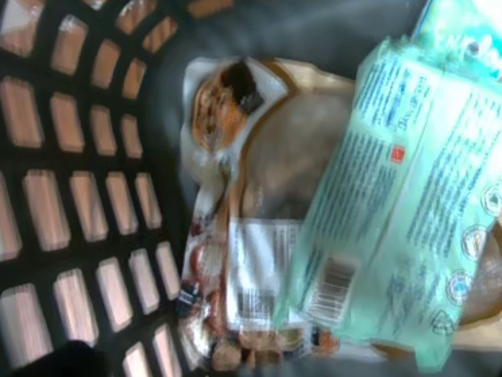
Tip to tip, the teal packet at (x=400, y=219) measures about 10.8 cm.
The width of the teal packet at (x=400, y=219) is 6.6 cm.
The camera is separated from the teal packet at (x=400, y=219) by 16.7 cm.
